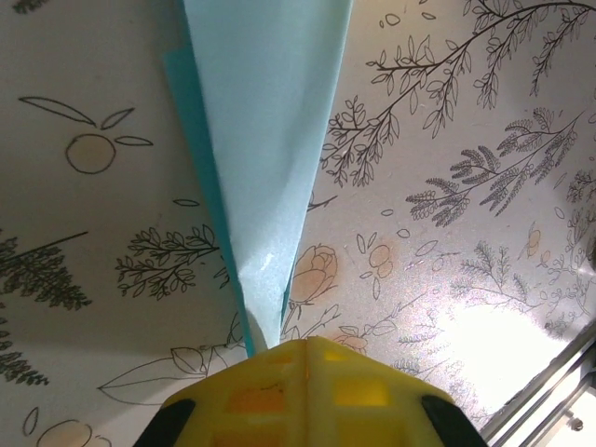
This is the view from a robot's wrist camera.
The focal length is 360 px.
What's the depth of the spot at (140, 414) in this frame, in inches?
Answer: 3.6
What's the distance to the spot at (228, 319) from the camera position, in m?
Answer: 0.098
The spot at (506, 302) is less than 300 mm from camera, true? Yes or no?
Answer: Yes.
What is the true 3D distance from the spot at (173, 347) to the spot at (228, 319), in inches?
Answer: 0.6
